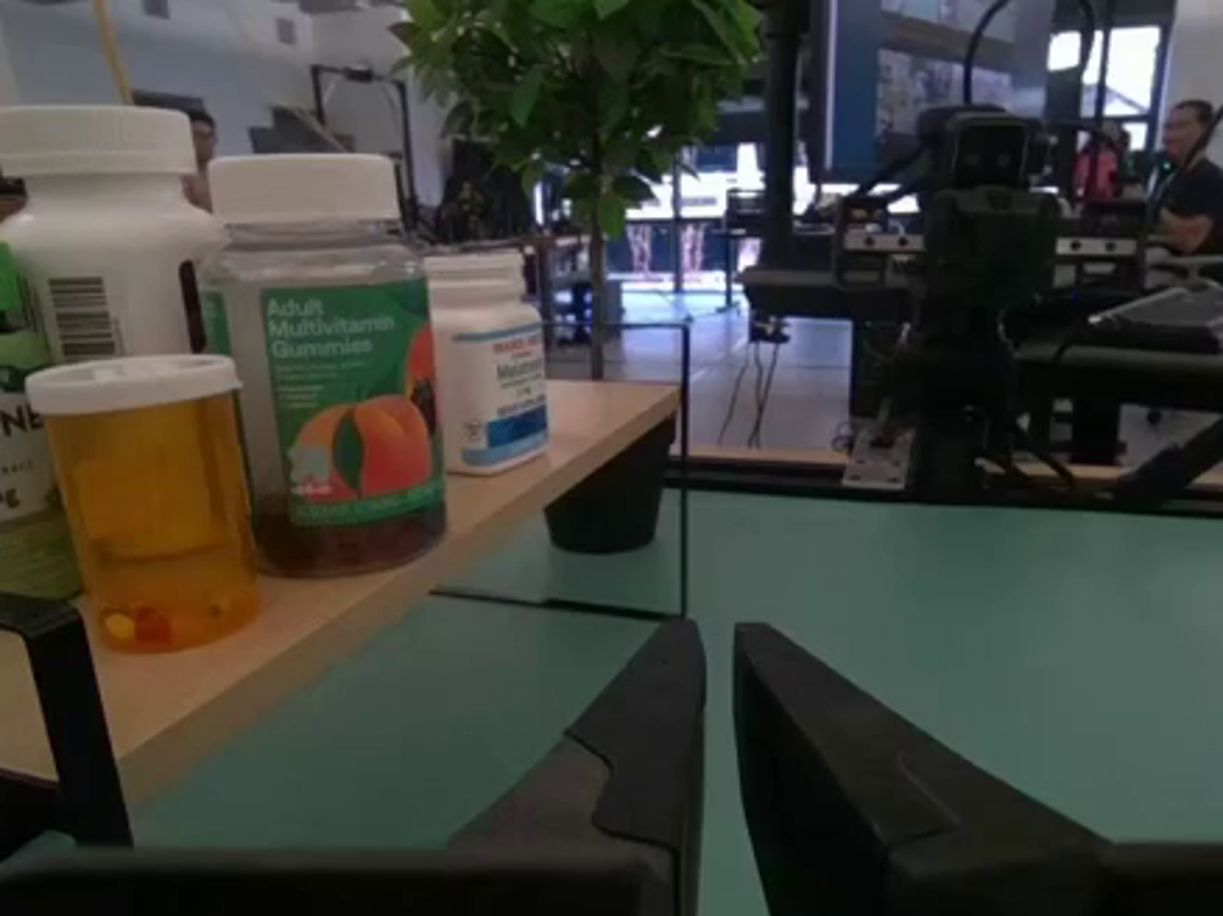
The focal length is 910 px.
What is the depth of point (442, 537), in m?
0.293
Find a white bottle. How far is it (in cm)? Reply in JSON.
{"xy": [487, 319], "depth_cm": 35.2}
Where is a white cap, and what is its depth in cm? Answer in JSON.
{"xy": [275, 188], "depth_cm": 24.0}
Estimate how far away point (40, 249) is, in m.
0.243
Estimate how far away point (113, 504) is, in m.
0.213
